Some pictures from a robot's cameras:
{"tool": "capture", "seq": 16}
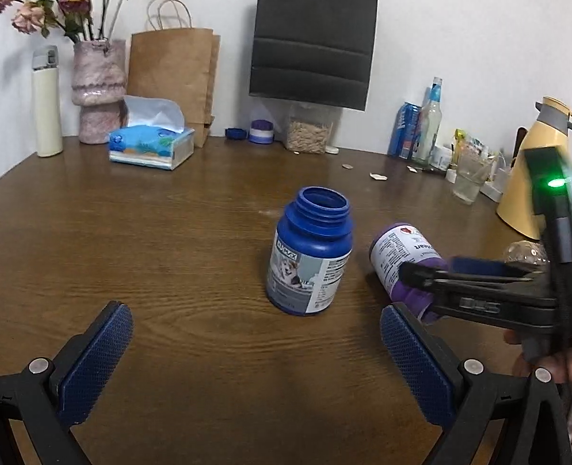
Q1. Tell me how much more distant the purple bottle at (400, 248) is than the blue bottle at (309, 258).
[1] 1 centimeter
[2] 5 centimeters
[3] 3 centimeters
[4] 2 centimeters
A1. [2]

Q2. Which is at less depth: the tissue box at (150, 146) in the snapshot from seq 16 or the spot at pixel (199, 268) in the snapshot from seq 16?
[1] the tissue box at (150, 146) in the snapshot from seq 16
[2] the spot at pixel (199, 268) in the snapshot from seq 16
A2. [2]

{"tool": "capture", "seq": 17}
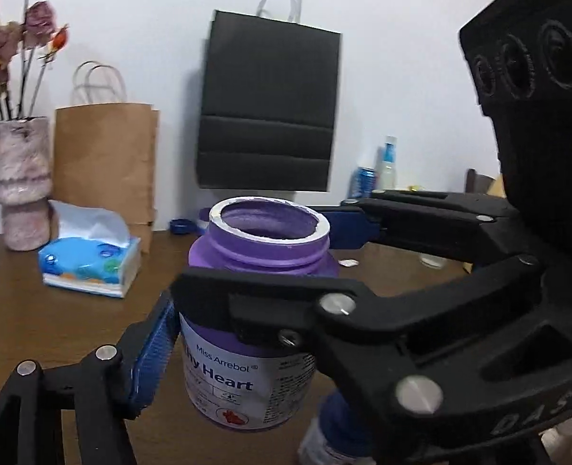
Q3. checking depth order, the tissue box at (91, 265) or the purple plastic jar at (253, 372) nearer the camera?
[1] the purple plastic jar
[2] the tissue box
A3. [1]

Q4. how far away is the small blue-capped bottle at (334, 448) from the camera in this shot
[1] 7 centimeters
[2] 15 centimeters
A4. [2]

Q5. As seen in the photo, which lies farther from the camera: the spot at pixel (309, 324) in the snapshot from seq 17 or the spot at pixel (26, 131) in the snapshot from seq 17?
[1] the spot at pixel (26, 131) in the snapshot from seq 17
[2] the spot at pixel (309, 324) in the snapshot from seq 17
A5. [1]

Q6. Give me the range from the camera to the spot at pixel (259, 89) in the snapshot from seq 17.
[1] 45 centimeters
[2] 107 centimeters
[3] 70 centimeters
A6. [1]

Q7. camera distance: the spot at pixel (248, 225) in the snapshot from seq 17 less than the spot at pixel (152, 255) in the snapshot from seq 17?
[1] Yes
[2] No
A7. [1]

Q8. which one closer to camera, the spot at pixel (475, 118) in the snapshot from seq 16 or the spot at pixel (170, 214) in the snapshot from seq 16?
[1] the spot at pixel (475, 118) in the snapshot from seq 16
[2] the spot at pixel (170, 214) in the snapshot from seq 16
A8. [2]

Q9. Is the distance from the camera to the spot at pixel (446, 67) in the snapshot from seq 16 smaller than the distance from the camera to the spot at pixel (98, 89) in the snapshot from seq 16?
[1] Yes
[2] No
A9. [2]

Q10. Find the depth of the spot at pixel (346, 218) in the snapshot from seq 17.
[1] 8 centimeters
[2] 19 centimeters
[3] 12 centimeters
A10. [3]

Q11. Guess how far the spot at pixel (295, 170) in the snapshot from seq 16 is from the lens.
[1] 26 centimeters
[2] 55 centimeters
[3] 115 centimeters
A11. [2]

